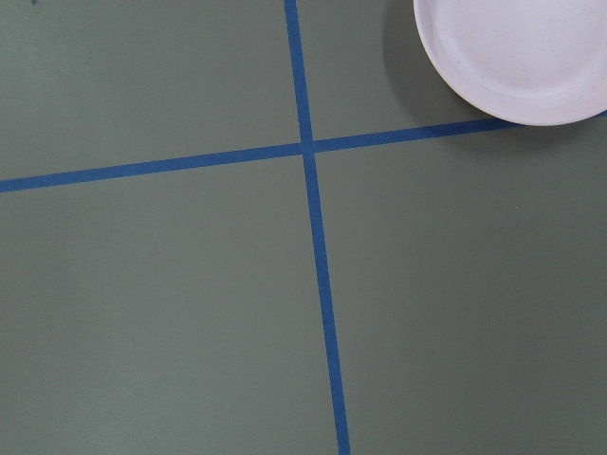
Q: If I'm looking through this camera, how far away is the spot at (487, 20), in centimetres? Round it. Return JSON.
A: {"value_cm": 35}
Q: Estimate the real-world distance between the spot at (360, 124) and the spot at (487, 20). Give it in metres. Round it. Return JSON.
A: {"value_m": 0.13}
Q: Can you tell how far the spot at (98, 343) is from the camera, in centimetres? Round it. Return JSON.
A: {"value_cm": 38}
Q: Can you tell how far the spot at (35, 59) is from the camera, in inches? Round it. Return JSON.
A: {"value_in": 15}
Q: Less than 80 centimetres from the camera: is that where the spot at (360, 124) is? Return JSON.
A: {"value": true}
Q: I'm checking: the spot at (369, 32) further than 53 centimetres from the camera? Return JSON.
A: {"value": false}
